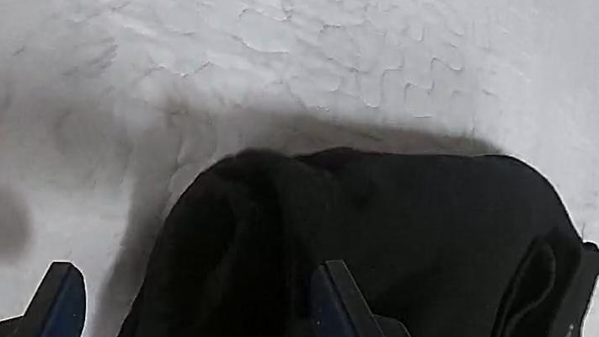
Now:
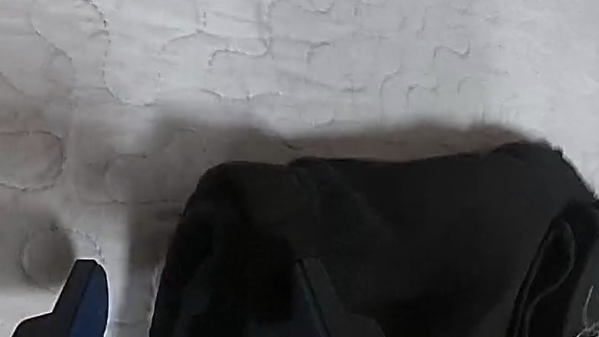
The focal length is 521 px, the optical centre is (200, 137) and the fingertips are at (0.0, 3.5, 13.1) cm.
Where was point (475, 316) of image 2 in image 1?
[457, 324]
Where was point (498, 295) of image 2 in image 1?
[480, 304]
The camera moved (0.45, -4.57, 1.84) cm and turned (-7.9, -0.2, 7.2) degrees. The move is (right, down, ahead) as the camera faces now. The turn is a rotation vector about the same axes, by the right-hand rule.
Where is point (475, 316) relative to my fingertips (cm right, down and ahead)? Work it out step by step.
Match in image 1: (457, 324)
Lens distortion: too large to triangulate
Depth by eye ≈ 19.4 cm
Right of the camera ≈ 12.0 cm
Down from the camera ≈ 7.8 cm
Offset = (right, down, depth) − fingertips = (12.0, 7.8, 19.4) − (0.0, 3.5, 13.1) = (12.0, 4.3, 6.3) cm
Between the fingers? no
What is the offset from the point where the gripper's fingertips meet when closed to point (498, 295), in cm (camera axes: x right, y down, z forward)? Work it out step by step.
Match in image 1: (480, 304)
Lens distortion: too large to triangulate
Depth by eye ≈ 20.0 cm
Right of the camera ≈ 13.5 cm
Down from the camera ≈ 7.1 cm
Offset = (right, down, depth) − fingertips = (13.5, 7.1, 20.0) − (0.0, 3.5, 13.1) = (13.5, 3.6, 6.9) cm
Between the fingers? no
